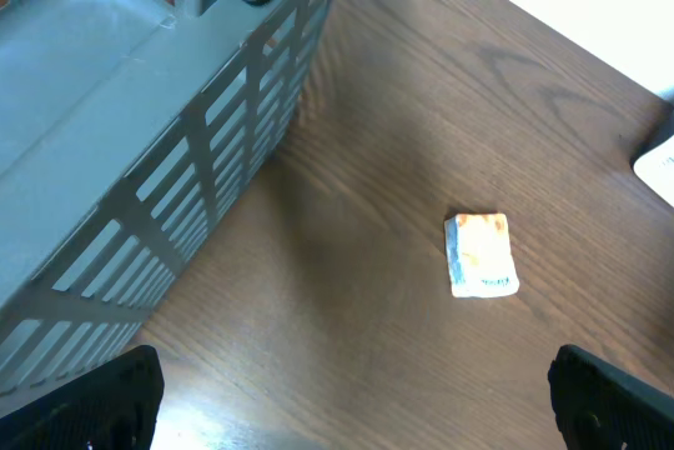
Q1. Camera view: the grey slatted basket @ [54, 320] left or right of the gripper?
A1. left

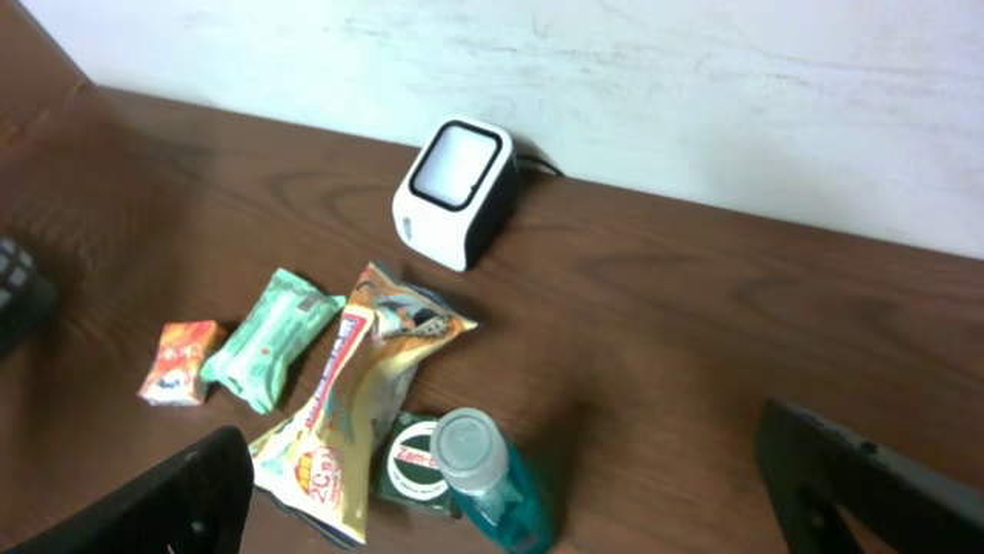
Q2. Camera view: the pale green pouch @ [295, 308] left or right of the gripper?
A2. left

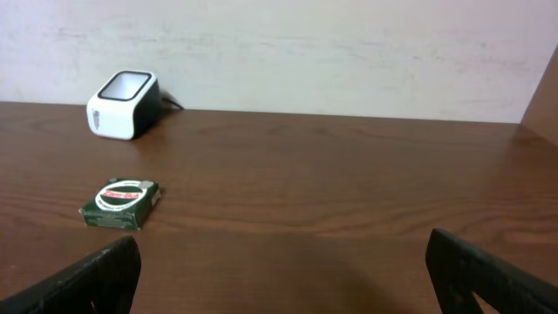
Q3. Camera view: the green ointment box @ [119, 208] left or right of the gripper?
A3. left

